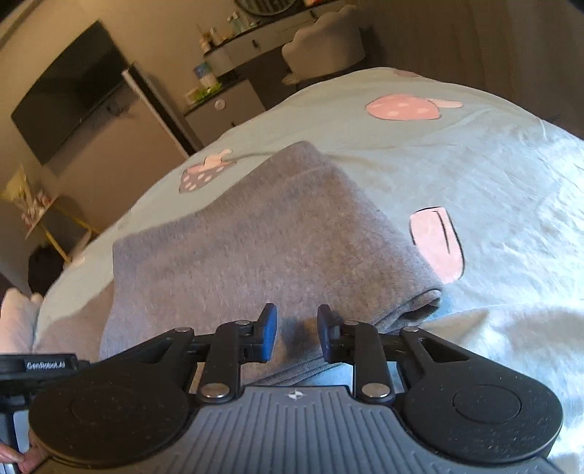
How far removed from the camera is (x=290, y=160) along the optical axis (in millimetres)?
308

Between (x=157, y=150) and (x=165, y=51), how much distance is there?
2.340ft

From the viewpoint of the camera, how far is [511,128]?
24.5cm

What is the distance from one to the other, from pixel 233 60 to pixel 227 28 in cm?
40.0

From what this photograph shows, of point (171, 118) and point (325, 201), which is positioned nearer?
point (325, 201)

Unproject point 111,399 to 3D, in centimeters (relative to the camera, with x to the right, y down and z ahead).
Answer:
(-4.4, 3.5, 4.5)

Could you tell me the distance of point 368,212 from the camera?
0.731 ft

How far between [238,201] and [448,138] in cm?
26.0

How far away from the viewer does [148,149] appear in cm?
163.7

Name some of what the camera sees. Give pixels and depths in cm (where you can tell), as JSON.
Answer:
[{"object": "padded chair", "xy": [325, 40], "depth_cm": 98.8}, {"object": "folded pants", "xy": [262, 248], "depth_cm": 23.9}, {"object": "wall television", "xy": [69, 91]}, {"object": "sheet", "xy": [492, 182], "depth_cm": 20.3}, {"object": "cabinet", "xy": [222, 109], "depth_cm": 129.8}]

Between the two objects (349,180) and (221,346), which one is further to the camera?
(349,180)

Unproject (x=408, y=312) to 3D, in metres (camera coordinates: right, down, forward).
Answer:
(0.071, 0.041, 0.163)

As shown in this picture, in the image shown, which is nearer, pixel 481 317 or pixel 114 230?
pixel 481 317

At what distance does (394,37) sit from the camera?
1000 mm

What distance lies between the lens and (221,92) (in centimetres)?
125.1

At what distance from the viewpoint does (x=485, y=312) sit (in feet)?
0.463

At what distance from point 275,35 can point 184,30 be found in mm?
637

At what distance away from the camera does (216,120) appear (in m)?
1.323
